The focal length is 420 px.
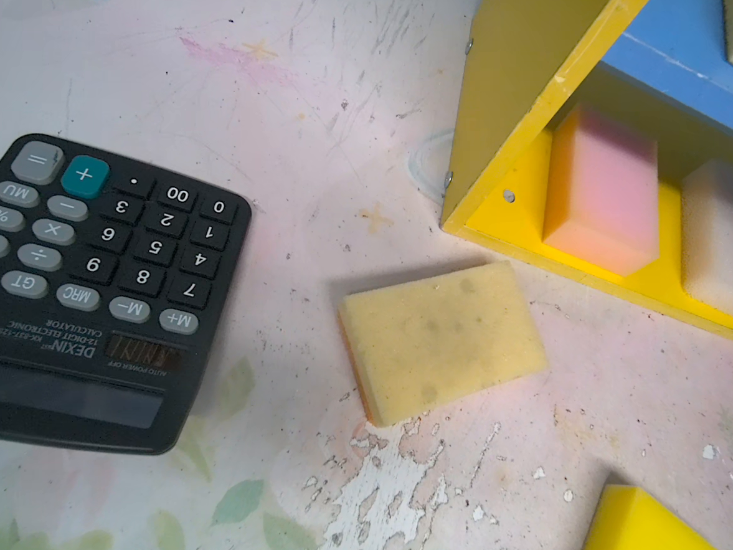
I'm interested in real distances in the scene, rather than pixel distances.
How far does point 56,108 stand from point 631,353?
1.305 feet

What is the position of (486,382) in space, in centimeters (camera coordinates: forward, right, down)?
(23.7, 7.0, 6.0)

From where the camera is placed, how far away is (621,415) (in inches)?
10.80

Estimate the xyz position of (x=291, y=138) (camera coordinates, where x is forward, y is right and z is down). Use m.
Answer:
(0.293, -0.049, -0.080)

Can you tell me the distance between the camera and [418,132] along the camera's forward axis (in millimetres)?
324

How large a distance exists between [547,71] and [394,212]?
0.12 metres

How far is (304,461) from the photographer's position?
8.45 inches

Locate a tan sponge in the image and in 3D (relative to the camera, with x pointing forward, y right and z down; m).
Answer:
(439, 340), at (0.241, 0.043, 0.037)

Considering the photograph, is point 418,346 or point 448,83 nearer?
point 418,346

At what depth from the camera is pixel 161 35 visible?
300 mm

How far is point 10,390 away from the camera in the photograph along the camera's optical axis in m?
0.17

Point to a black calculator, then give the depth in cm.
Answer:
(61, 281), 20.1 cm

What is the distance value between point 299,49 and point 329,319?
7.43 inches

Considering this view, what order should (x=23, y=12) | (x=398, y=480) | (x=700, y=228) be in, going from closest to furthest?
1. (x=398, y=480)
2. (x=23, y=12)
3. (x=700, y=228)

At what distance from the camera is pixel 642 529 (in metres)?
0.22

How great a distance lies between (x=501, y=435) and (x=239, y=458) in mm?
155

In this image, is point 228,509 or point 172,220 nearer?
point 228,509

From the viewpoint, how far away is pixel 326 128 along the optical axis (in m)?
0.30

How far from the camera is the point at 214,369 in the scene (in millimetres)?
222
